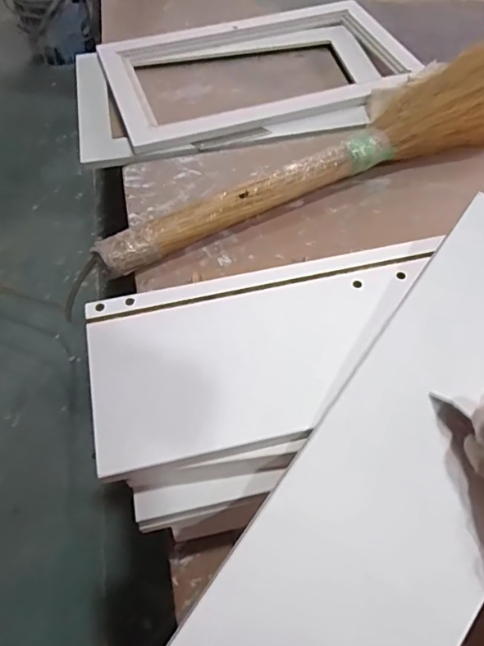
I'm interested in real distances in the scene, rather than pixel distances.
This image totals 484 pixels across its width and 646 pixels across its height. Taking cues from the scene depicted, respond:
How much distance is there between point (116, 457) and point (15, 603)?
1061 mm

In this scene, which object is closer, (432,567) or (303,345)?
(432,567)

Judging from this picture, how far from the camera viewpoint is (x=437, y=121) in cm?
58.2

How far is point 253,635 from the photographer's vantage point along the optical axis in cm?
27.1

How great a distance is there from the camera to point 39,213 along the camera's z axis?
5.489ft

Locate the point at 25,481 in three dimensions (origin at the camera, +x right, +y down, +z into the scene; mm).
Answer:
(-517, 378, 1237)

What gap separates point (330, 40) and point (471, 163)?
320 mm

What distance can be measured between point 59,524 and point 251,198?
99.2 cm

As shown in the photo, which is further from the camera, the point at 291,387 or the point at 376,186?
the point at 376,186

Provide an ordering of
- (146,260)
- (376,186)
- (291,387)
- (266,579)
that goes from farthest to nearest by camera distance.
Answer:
(376,186) → (146,260) → (291,387) → (266,579)

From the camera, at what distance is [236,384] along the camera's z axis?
322mm

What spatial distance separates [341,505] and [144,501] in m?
0.118

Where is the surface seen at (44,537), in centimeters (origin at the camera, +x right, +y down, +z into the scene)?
(-45.3, 49.1, 119.0)

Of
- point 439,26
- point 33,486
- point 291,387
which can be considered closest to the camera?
point 291,387

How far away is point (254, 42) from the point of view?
30.52 inches

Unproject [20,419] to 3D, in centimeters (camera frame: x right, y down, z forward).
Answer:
(-55.1, 23.9, 128.6)

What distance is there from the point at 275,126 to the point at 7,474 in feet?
3.391

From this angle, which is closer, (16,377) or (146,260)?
(146,260)

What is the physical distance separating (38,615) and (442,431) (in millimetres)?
1132

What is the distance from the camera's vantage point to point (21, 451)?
4.134 feet

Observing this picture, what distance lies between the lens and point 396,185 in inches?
23.70

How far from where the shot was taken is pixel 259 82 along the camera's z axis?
2.434 ft

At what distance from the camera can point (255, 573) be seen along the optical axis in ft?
0.903
